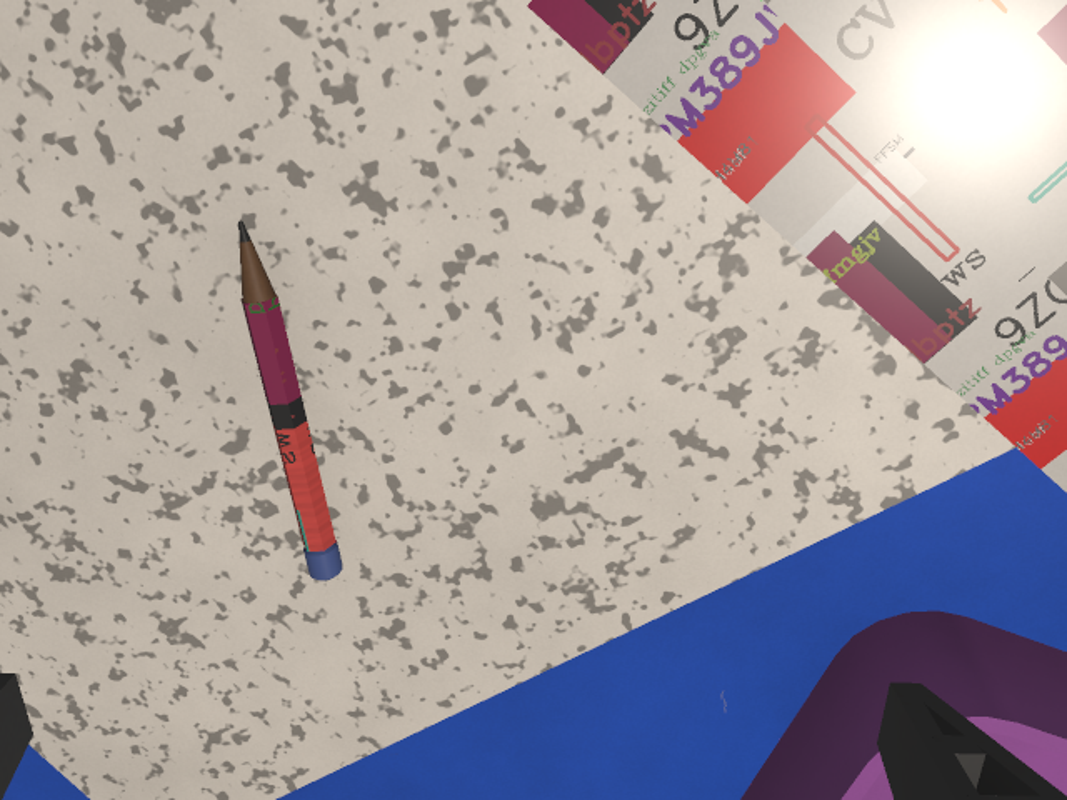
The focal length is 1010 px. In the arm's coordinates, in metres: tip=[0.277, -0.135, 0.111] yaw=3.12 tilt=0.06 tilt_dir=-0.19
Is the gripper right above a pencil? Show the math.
Pencil: at (287, 412)
Going straight down, the gripper lands at: (530, 311)
Offset right in the picture ≈ -0.055 m
Offset up in the picture ≈ -0.024 m
Picture right, in the arm's axes = (cos(yaw), sin(yaw)) = (cos(3.12), sin(3.12)) = (-1.000, 0.022)
Picture up, in the arm's axes = (-sin(yaw), cos(yaw)) = (-0.022, -1.000)
Move = offset right × picture right + offset up × picture up = -0.055 × (-1.000, 0.022) + (-0.024) × (-0.022, -1.000) = (0.056, 0.023) m
New position = tip + move = (0.277, -0.135) + (0.056, 0.023) = (0.333, -0.112) m
Distance to move = √(0.056² + 0.023²) = 0.061 m
Lined up (within 0.02 m)? 0.061 ≥ 0.02, so no
